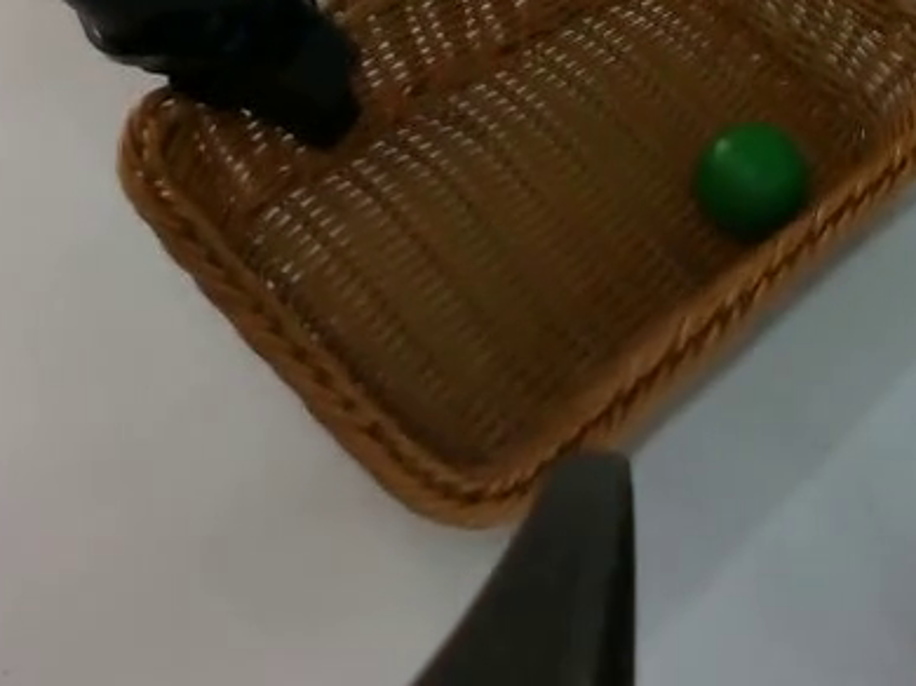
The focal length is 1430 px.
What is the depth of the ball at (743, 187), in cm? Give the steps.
Actual size: about 4.5 cm
Opposite edges: (708, 217), (796, 143)
Size in the image = sqrt((796 - 708)^2 + (217 - 143)^2) = 115 px
Depth = focal length * actual size / size in the image = 1430 * 4.5 / 115 = 56.0 cm
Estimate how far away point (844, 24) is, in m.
0.61
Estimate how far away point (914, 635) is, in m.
0.48
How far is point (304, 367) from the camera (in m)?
0.46
